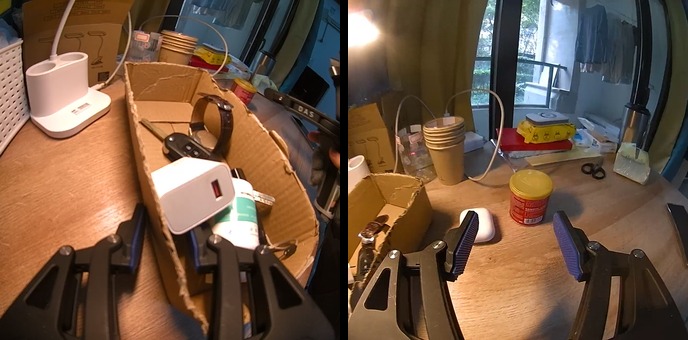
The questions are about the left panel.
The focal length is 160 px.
How far is the open cardboard box at (254, 146) located from the teal label at (241, 216)? A rough figure will do.

The segment joining the open cardboard box at (254, 146) and the teal label at (241, 216) has a length of 9 centimeters.

What's the distance from my viewpoint to the white charger at (190, 193)? A rough figure will do.

In camera coordinates, the white charger at (190, 193) has a depth of 9 centimeters.

The brown-strapped watch at (215, 114) from the white charger at (190, 193), distance? A rough figure will do.

The distance from the brown-strapped watch at (215, 114) to the white charger at (190, 193) is 14 centimeters.

Estimate the camera's range to the point at (39, 258). A rough figure will do.

The scene depth at the point at (39, 258) is 8 centimeters.

From the camera, how far is the open cardboard box at (254, 146)? A rough figure will do.

The open cardboard box at (254, 146) has a depth from the camera of 15 centimeters.

